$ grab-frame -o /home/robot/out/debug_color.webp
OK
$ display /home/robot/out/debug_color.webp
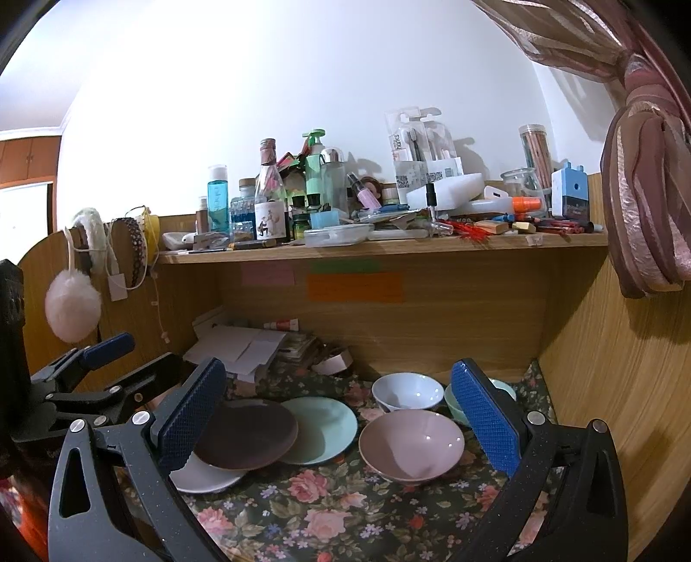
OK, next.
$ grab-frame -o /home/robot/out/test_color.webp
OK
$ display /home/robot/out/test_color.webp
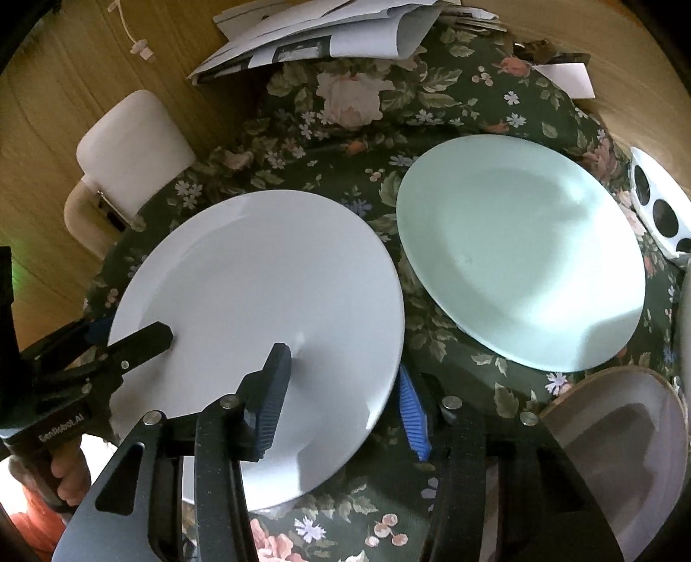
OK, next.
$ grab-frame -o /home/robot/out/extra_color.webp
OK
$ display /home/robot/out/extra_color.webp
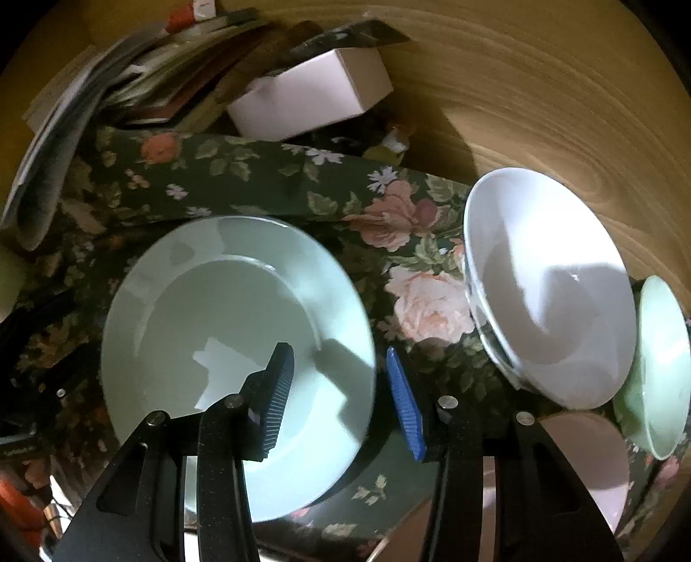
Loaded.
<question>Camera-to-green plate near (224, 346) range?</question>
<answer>14.1 cm</answer>
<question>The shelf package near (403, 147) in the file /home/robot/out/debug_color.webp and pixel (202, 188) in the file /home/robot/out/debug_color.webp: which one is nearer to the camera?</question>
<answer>the shelf package near (403, 147) in the file /home/robot/out/debug_color.webp</answer>
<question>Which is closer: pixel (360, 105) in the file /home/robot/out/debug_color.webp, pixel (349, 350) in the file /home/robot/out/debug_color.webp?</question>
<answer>pixel (360, 105) in the file /home/robot/out/debug_color.webp</answer>
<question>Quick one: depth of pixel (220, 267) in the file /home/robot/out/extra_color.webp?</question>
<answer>15.7 cm</answer>
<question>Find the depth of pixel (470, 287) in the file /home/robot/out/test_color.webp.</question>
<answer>13.1 cm</answer>
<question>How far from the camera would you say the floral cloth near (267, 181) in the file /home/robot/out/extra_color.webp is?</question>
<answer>11.1 cm</answer>
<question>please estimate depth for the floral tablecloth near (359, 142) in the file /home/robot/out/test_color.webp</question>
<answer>20.8 cm</answer>
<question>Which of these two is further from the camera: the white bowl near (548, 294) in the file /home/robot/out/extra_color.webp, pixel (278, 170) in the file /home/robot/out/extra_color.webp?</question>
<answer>the white bowl near (548, 294) in the file /home/robot/out/extra_color.webp</answer>
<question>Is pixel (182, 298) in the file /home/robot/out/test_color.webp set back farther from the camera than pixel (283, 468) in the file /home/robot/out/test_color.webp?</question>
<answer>yes</answer>
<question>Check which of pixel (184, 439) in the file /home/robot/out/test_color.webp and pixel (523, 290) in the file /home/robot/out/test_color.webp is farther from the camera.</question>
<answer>pixel (523, 290) in the file /home/robot/out/test_color.webp</answer>
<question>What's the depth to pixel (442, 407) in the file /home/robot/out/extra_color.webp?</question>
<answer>7.1 cm</answer>
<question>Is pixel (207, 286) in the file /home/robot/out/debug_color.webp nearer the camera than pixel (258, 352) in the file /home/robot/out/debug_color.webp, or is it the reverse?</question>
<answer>pixel (258, 352) in the file /home/robot/out/debug_color.webp</answer>
